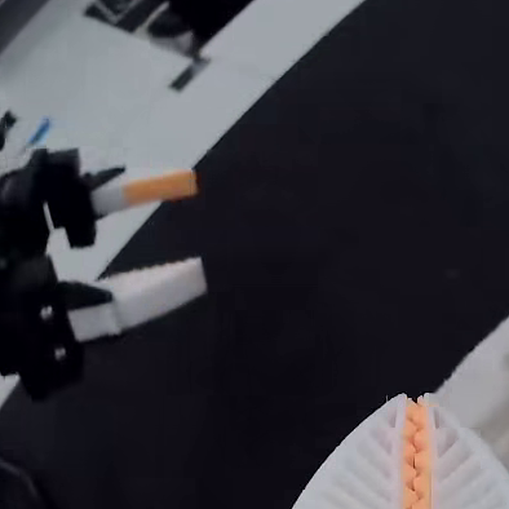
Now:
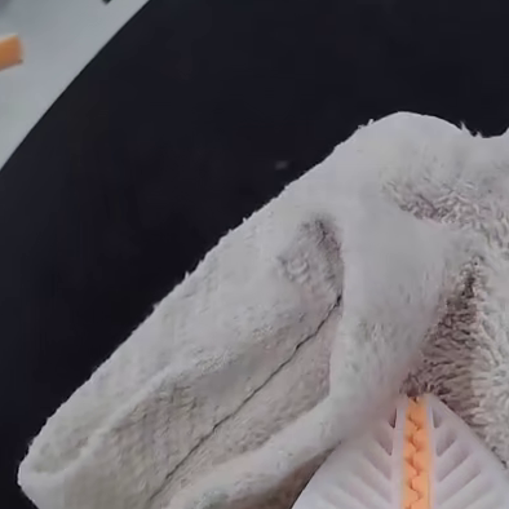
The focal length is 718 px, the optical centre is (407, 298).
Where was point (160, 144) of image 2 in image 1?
[315, 254]
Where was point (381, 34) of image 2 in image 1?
[500, 180]
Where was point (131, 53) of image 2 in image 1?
[241, 160]
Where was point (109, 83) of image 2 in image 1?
[225, 187]
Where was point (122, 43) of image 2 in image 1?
[224, 147]
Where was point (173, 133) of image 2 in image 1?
[326, 246]
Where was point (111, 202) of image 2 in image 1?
[276, 300]
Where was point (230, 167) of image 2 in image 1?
[396, 281]
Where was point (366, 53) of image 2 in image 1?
[491, 196]
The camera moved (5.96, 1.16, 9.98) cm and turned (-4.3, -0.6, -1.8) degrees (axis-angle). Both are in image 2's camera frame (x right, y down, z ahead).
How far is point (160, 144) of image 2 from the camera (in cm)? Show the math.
Same point in image 1: (315, 254)
Lens distortion: too large to triangulate
Estimated depth ~ 27.8 cm
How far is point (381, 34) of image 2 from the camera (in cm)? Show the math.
Same point in image 1: (500, 180)
Lens distortion: too large to triangulate
Estimated depth ~ 23.4 cm
